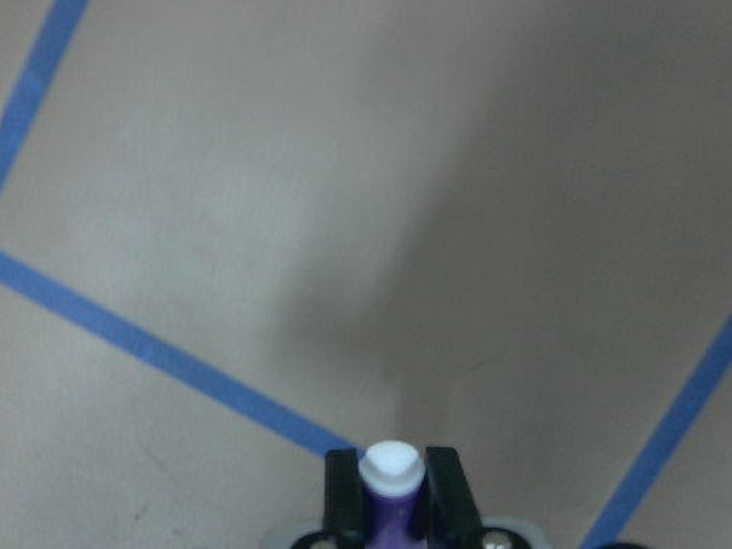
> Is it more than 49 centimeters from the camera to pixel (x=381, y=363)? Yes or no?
No.
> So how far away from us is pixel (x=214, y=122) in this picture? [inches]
8 inches.
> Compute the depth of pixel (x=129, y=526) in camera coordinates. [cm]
24 centimeters.
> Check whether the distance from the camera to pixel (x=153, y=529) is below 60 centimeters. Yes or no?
Yes.
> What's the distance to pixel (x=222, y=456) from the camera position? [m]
0.23 meters.
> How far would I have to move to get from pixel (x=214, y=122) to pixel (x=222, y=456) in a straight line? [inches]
4 inches.
